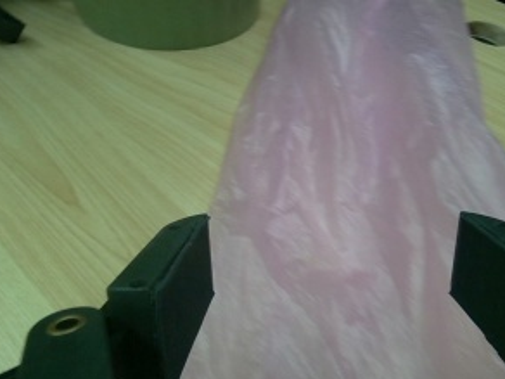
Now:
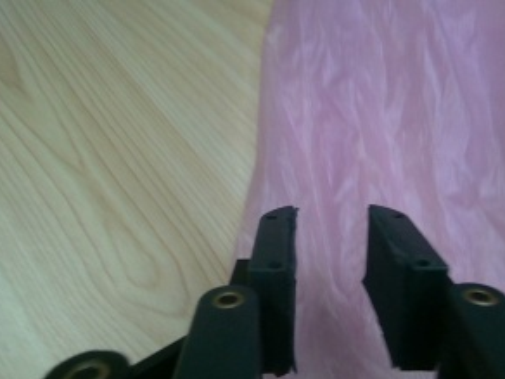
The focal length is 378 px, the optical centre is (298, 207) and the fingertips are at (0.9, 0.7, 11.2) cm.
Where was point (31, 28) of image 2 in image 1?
[80, 159]
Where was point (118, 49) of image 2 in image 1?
[145, 168]
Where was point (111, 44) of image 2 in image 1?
[139, 164]
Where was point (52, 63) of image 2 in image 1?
[98, 184]
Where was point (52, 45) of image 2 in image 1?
[96, 171]
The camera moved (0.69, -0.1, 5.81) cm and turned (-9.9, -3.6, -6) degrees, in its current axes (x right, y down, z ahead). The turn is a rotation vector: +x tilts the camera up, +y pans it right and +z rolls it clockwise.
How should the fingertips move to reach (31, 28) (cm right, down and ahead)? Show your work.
In image 1: (80, 159)
Lens distortion: small
With the camera's turn undone = (80, 159) rotated by (9.9, 3.6, 6) degrees = (112, 71)
Shift in x = 112 - 31 = 81 px
Pixels from centre = 112 - 298 = -186 px
Depth = (focal length * move right - pixels from centre * move ahead) / shift = (378 * 0.69 - (-186) * 5.81) / 81 = (260.82 - (-1080.66)) / 81 = 1341.48 / 81 = 16.6 cm
Right of the camera ≈ -11.9 cm
Down from the camera ≈ -7.9 cm
Offset = (right, down, depth) - fingertips = (-11.9, -7.9, 16.6) - (0.9, 0.7, 11.2) = (-12.8, -8.6, 5.4) cm
Is that point where the fingertips would close? no
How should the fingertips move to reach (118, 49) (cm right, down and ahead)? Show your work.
In image 1: (145, 168)
Lens distortion: small
With the camera's turn undone = (145, 168) rotated by (9.9, 3.6, 6) degrees = (175, 87)
Shift in x = 175 - 118 = 57 px
Pixels from centre = 175 - 298 = -123 px
Depth = (focal length * move right - pixels from centre * move ahead) / shift = (378 * 0.69 - (-123) * 5.81) / 57 = (260.82 - (-714.63)) / 57 = 975.45 / 57 = 17.1 cm
Right of the camera = (x - centre x) * depth / focal length = (118 - 298) * 17.1 / 378 = -8.1 cm
Down from the camera = (y - centre y) * depth / focal length = (49 - 207) * 17.1 / 378 = -7.1 cm
Offset = (right, down, depth) - fingertips = (-8.1, -7.1, 17.1) - (0.9, 0.7, 11.2) = (-9.0, -7.8, 5.9) cm
Is that point where the fingertips would close? no
